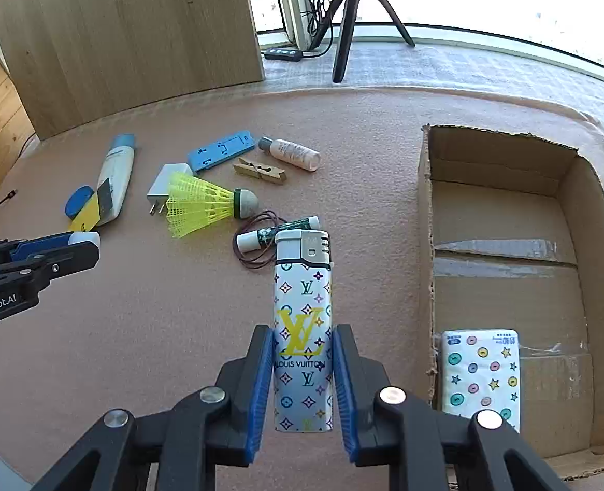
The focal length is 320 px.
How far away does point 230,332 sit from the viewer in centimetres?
24.0

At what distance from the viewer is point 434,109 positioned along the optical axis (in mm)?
350

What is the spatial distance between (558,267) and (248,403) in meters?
0.280

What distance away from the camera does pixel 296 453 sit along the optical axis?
0.184 m

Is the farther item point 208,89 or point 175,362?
point 208,89

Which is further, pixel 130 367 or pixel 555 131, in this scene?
pixel 555 131

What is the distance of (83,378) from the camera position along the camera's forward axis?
0.230 meters

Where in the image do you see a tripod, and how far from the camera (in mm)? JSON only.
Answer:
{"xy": [351, 12], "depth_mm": 352}

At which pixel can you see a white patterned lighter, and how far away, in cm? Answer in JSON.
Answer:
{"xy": [302, 323], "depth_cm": 11.5}

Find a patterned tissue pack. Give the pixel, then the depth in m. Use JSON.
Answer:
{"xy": [481, 373], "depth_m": 0.160}

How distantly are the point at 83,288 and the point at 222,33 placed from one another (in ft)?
1.275

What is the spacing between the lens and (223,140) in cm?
36.0

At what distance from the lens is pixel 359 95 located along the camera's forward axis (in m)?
0.381

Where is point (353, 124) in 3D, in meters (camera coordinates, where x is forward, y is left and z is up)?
(0.350, -0.060, 0.140)

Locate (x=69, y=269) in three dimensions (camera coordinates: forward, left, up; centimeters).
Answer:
(16.5, 14.9, -1.5)

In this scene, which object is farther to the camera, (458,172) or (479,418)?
(458,172)

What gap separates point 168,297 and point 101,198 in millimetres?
162

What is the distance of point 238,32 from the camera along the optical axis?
0.384 meters

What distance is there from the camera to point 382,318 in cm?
22.8

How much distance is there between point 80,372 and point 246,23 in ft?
1.567
